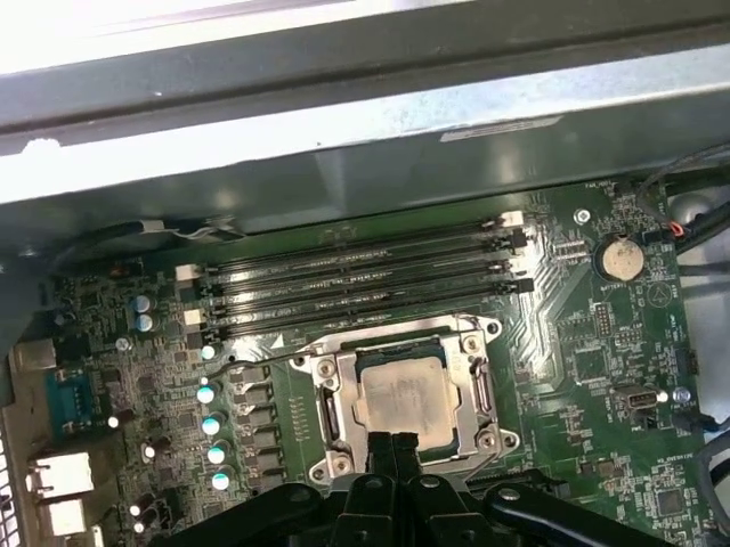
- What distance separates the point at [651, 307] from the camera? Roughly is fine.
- That's 22 cm.
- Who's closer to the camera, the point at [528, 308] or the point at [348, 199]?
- Going with the point at [348, 199].
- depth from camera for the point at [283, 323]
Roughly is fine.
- Roughly 22 cm.
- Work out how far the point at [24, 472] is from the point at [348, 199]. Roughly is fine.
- Roughly 17 cm.
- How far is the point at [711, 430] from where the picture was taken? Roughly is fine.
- 20 cm from the camera.
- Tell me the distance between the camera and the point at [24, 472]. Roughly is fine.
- 18 cm or so.
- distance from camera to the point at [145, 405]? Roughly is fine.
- Maybe 22 cm.
